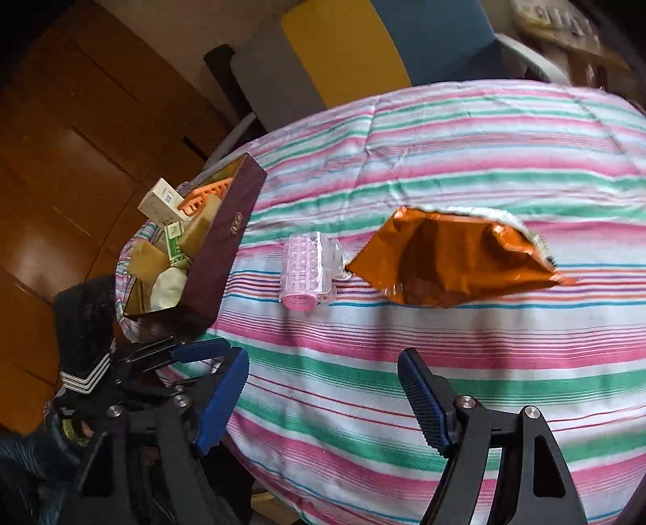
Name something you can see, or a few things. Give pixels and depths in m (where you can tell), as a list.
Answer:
- clear case [306,272]
- orange foil snack bag [456,252]
- dark maroon box [227,242]: 0.296 m

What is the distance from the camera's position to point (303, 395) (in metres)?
0.164

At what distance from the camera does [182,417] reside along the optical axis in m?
0.062

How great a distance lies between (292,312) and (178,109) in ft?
5.311

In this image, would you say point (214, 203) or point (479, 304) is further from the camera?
point (214, 203)

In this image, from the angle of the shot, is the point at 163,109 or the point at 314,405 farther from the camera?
the point at 163,109

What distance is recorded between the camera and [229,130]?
1366mm

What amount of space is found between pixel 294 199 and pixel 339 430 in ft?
0.868

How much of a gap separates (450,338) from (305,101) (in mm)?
1090

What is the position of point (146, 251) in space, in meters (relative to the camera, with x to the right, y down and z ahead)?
(-0.265, -0.049, 0.304)

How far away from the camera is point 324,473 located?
5.09 inches

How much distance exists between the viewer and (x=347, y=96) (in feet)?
2.517

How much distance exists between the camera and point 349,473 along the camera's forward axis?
0.396 feet

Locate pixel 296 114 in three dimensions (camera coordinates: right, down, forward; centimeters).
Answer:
(-11.9, -75.8, 92.2)

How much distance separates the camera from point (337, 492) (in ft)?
0.391

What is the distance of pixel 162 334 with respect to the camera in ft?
1.103

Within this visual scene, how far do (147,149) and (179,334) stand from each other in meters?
1.289

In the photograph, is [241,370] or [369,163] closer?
[241,370]
